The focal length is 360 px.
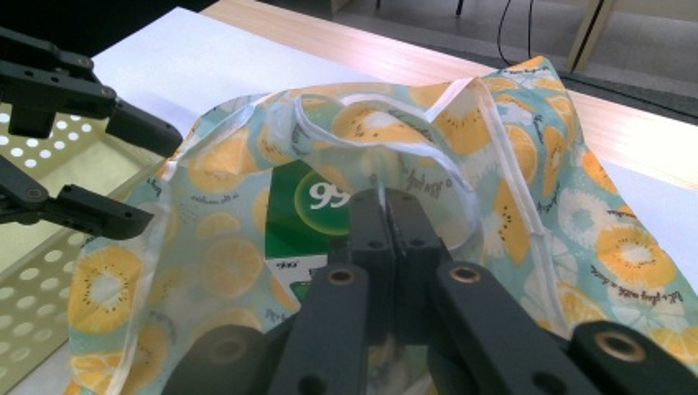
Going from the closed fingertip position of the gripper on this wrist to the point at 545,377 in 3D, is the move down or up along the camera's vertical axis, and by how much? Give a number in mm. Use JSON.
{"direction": "down", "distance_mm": 18}

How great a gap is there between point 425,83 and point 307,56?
0.151m

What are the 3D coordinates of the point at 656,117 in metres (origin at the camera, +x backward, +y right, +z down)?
(-0.341, 0.295, -0.076)

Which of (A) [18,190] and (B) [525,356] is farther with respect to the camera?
(A) [18,190]

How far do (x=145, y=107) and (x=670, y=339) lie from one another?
0.518m

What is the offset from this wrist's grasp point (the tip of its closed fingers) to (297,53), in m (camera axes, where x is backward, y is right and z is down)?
(-0.340, -0.074, -0.188)

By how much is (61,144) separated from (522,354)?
0.465 metres

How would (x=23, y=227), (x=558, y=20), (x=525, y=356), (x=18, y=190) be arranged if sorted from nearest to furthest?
(x=525, y=356) → (x=18, y=190) → (x=23, y=227) → (x=558, y=20)

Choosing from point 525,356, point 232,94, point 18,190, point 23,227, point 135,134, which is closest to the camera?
point 525,356

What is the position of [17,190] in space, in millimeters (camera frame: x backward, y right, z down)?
(-149, -139, -3)

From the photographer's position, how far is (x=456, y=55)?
1.555 meters

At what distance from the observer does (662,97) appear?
123.0cm

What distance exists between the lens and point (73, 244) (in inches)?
8.85

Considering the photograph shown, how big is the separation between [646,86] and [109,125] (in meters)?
1.650

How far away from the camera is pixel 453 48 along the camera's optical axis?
1.589 m

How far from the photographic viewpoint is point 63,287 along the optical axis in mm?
234

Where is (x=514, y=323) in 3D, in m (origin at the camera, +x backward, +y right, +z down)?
(-0.058, 0.027, 0.021)

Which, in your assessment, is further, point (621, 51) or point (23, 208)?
point (621, 51)

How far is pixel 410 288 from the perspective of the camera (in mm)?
81

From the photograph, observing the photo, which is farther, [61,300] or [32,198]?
[61,300]

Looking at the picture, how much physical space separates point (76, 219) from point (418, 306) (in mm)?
163

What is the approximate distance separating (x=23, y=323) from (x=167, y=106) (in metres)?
0.275

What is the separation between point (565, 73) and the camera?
53.95 inches

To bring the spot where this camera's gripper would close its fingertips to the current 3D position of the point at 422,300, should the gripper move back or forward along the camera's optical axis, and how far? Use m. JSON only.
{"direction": "back", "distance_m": 0.031}

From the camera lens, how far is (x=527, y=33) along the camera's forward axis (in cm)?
151.9

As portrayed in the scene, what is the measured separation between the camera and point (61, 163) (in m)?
0.379

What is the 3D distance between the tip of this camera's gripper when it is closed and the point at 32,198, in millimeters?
148
